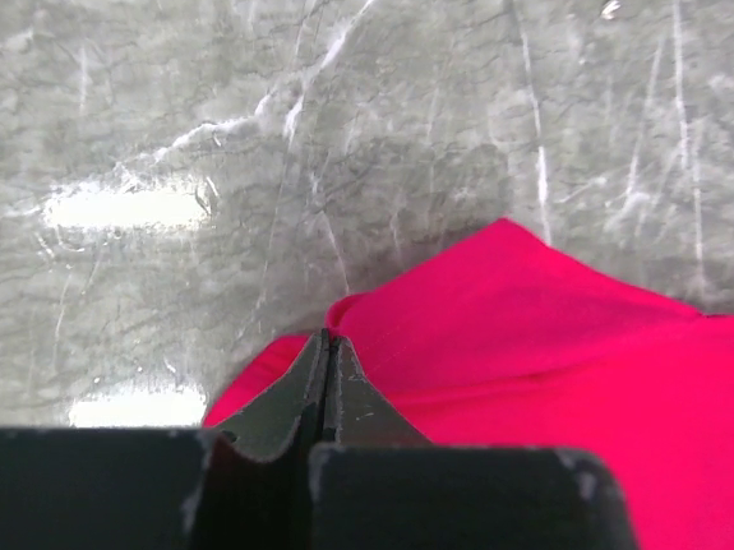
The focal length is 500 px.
What's the depth to the red cloth at [559, 349]?
284 millimetres

how far between the red cloth at [559, 349] and the surface at [281, 539]
255 millimetres

Please estimate how far the surface at [696, 549] lies from the surface at [221, 386].
335 millimetres

What's the distance from my viewpoint to the surface at [696, 549]?
336 millimetres

What's the range from the camera to the surface at [732, 78]?
311 millimetres

Not the pixel distance, the real one: how far is the surface at [448, 96] from the surface at [184, 181]?
143 millimetres

Of the two, the surface at [281, 539] and the surface at [221, 386], which is closest to the camera?
The surface at [281, 539]

What distance is the surface at [387, 8] from the camera at?
253 millimetres

